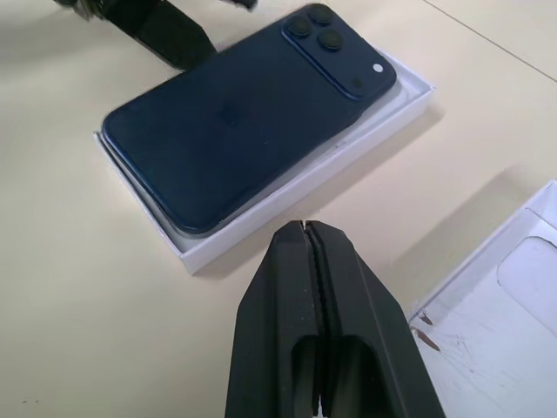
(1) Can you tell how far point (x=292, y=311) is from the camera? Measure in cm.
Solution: The camera is 6.2 centimeters from point (x=292, y=311).
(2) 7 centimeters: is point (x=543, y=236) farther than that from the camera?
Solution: Yes.
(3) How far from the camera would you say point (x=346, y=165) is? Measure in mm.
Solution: Its depth is about 179 millimeters.
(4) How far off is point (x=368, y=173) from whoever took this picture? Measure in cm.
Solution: Maybe 17.7 centimeters.
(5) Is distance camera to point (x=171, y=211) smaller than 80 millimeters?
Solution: No.
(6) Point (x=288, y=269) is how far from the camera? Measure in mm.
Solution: Approximately 71 millimeters.
